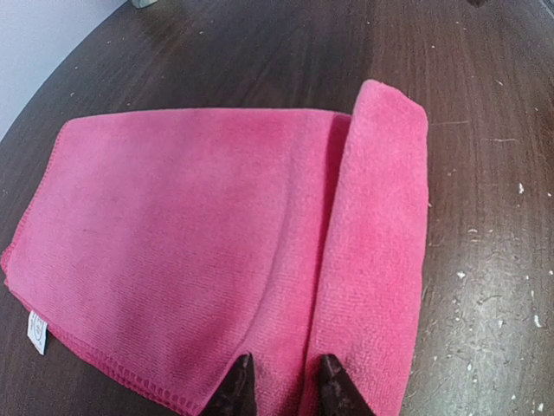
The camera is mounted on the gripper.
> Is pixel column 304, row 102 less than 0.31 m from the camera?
Yes.
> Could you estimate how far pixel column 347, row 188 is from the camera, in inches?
4.1 in.
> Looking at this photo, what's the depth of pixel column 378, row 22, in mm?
201 mm.
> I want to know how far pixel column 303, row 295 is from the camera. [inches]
3.9 in.
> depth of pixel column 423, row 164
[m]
0.114 m.
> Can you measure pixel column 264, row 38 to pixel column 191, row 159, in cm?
14.1 cm.
